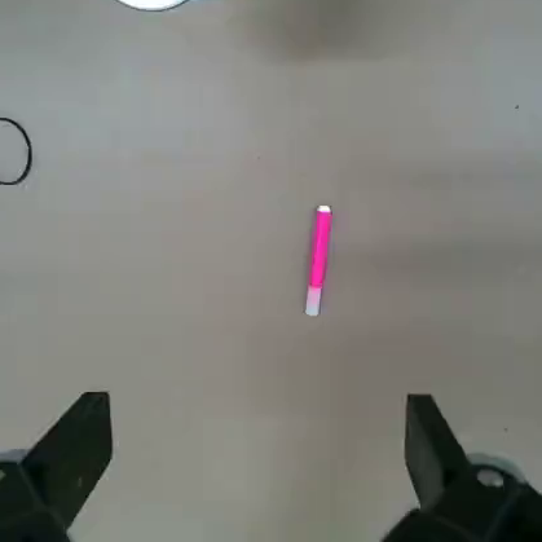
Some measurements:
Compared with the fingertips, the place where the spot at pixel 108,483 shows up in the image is lower.
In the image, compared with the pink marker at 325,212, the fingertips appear lower.
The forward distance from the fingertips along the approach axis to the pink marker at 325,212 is 44 cm.
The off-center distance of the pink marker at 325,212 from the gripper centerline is 4 cm right.
